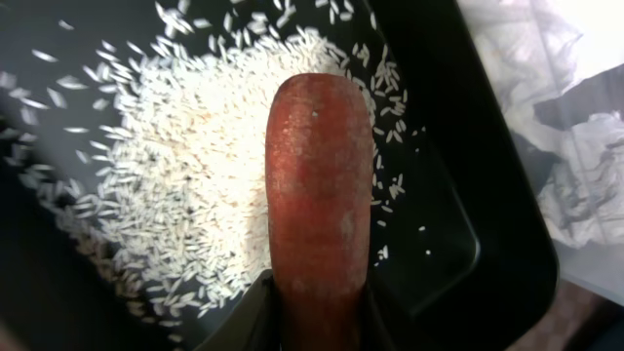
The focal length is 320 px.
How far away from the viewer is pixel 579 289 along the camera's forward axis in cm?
21.0

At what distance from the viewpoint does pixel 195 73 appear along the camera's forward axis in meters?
0.134

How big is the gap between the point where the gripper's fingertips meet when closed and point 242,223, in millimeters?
59

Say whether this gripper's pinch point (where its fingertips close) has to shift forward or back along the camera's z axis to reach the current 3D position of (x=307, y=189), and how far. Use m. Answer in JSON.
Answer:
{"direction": "back", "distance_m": 0.020}

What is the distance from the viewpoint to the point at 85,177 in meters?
0.127

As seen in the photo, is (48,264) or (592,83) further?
(592,83)

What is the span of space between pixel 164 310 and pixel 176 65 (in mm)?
107

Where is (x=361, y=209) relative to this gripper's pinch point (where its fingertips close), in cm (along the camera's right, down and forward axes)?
(1.3, -2.5, -1.5)

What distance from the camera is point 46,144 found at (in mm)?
123

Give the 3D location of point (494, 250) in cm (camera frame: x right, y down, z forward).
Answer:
(10.0, 4.1, 17.4)

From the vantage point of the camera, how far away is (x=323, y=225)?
7.6 cm

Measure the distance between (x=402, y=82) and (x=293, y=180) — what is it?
109mm

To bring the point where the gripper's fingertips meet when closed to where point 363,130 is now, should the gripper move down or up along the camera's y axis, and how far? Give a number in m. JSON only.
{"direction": "up", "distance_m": 0.045}

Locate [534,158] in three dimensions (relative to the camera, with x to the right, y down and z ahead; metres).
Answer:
(0.118, -0.009, 0.167)

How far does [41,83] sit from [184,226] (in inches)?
3.05

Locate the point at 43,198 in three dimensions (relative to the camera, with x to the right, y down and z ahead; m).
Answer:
(-0.108, 0.009, 0.124)

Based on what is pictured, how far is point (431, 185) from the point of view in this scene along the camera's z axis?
17.1 cm

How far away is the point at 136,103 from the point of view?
129 millimetres

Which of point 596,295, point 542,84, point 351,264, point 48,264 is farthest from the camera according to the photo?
point 596,295

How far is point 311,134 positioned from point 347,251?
0.030 meters

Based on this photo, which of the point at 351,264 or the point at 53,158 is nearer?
the point at 351,264

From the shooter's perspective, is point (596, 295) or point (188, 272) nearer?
point (188, 272)

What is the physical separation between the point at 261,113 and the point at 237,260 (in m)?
0.068

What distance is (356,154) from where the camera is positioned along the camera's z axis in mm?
78

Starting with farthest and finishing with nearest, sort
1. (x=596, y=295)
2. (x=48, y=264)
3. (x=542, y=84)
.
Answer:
1. (x=596, y=295)
2. (x=542, y=84)
3. (x=48, y=264)

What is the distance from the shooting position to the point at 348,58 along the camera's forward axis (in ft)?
0.495

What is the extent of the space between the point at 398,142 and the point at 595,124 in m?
0.095
